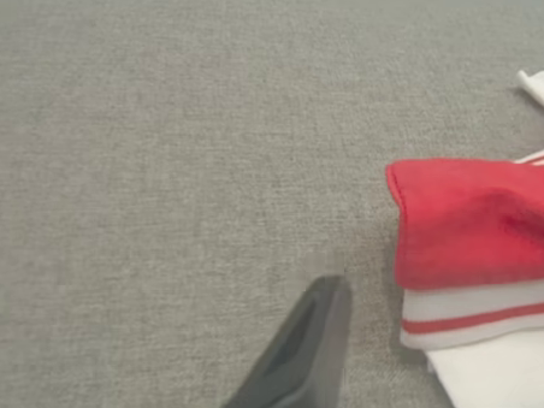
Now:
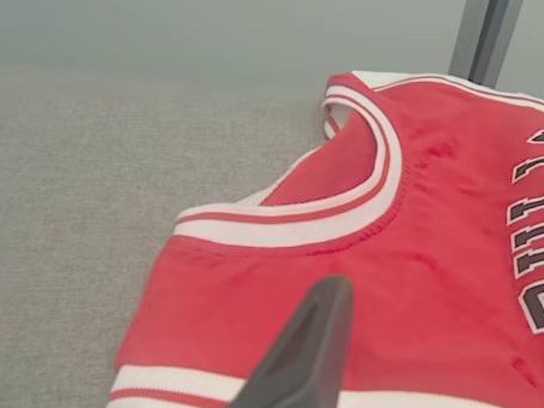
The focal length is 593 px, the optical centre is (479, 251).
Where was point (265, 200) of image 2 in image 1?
moved
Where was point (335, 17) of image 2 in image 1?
out of view
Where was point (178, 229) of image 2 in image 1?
moved
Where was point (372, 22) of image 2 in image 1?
out of view
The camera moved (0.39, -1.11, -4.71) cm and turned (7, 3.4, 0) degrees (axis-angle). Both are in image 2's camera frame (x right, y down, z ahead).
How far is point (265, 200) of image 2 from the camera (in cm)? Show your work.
Same point in image 1: it moved, so can't triangulate
Estimated depth ≈ 24.6 cm
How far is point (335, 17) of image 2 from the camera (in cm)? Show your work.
Same point in image 1: out of view, so can't triangulate
Estimated depth ≈ 59.7 cm
